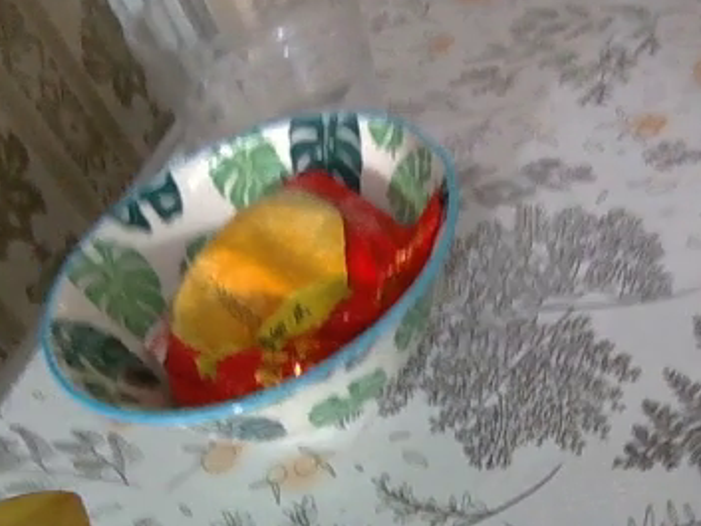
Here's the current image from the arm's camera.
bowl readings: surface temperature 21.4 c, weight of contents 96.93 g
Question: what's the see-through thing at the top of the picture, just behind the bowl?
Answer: a clear container

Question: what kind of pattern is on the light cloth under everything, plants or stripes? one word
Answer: plants

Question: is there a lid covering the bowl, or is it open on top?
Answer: it's open on top, with no lid on it.

Question: Distance of the leaf-patterned bowl at [120, 288] from the lens?
Answer: 253 mm or so.

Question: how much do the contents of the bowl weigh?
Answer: the contents of the bowl weigh 96.93 g.

